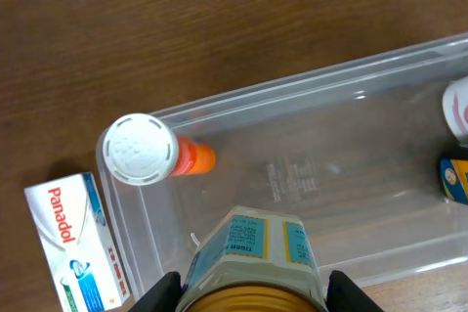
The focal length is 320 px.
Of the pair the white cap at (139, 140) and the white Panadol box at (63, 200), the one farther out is the white Panadol box.
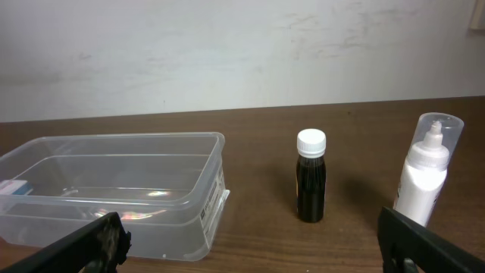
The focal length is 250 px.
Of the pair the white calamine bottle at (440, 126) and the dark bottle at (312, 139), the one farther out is the dark bottle.
